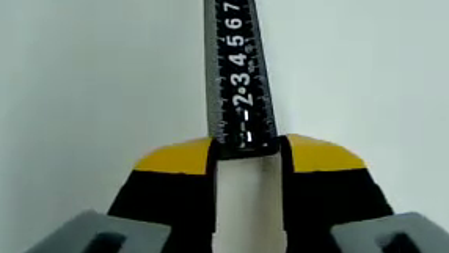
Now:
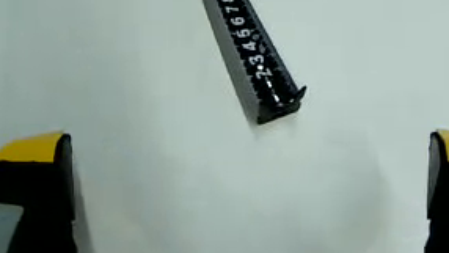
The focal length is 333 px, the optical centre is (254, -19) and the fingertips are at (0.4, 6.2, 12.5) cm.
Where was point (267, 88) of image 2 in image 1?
[240, 122]
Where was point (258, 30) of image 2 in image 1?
[254, 41]
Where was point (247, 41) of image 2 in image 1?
[236, 52]
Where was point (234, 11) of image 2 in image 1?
[233, 10]
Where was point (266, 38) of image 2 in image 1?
[260, 54]
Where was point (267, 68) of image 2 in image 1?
[250, 94]
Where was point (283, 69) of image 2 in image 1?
[267, 101]
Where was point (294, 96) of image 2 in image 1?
[270, 140]
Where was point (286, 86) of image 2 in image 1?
[264, 125]
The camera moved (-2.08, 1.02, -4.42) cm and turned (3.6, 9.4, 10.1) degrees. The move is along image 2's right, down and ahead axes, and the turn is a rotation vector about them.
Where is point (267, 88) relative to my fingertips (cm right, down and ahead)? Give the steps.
Same point in image 1: (240, 122)
Lens distortion: noticeable, but triangulation still works here
With the camera's turn undone = (240, 122) rotated by (-3.6, -9.4, -10.1) degrees = (212, 155)
Shift in y = 155 - 88 = 67 px
Pixels from centre = 155 - (-19) = 174 px
Depth = (focal length * move down - pixels from centre * move ahead) / shift = (333 * 1.02 - 174 * (-4.42)) / 67 = (339.66 - (-769.08)) / 67 = 1108.74 / 67 = 16.5 cm
Right of the camera: about 0.7 cm
Down from the camera: about 5.5 cm
Offset = (right, down, depth) - fingertips = (0.7, 5.5, 16.5) - (0.4, 6.2, 12.5) = (0.3, -0.7, 4.0) cm
Between the fingers? no
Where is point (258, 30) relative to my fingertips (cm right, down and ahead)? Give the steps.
Same point in image 1: (254, 41)
Lens distortion: small
With the camera's turn undone = (254, 41) rotated by (-3.6, -9.4, -10.1) degrees = (212, 68)
Shift in x = 212 - 258 = -46 px
Pixels from centre = 212 - 254 = -42 px
Depth = (focal length * move right - pixels from centre * move ahead) / shift = (333 * (-2.08) - (-42) * (-4.42)) / (-46) = (-692.64 - 185.64) / (-46) = -878.28 / (-46) = 19.1 cm
Right of the camera = (x - centre x) * depth / focal length = (258 - 254) * 19.1 / 333 = 0.2 cm
Down from the camera = (y - centre y) * depth / focal length = (30 - (-19)) * 19.1 / 333 = 2.8 cm
Offset = (right, down, depth) - fingertips = (0.2, 2.8, 19.1) - (0.4, 6.2, 12.5) = (-0.2, -3.4, 6.6) cm
Between the fingers? no
